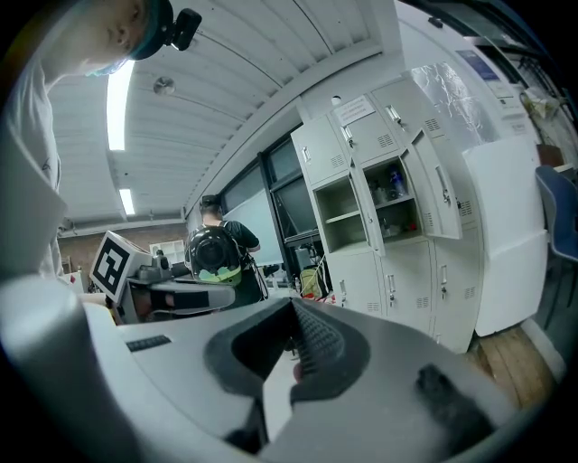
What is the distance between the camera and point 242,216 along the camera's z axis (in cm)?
271.0

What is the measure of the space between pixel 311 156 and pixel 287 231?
1.337 m

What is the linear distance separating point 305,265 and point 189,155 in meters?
2.857

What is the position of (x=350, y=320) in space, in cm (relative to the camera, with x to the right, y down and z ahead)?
(3.6, 5.4, 6.9)

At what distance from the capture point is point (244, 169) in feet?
8.296

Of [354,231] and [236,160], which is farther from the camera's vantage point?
[236,160]

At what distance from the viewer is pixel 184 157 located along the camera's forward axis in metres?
2.009

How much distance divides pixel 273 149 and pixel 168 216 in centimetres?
411.3

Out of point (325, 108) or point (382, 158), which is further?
point (325, 108)

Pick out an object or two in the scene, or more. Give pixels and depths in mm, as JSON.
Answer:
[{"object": "lockers", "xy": [390, 192], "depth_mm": 764}]

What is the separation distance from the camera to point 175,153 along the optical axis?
70.87 inches

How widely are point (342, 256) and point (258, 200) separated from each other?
76.37 inches

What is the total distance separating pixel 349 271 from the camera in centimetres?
76.8

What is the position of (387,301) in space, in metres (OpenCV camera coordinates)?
(0.568, 0.417, 0.637)

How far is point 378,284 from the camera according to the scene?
66.9cm

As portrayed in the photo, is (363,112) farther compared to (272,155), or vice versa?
(272,155)

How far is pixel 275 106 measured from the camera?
4.835 feet

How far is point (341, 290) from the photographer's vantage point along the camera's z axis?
80.7 cm
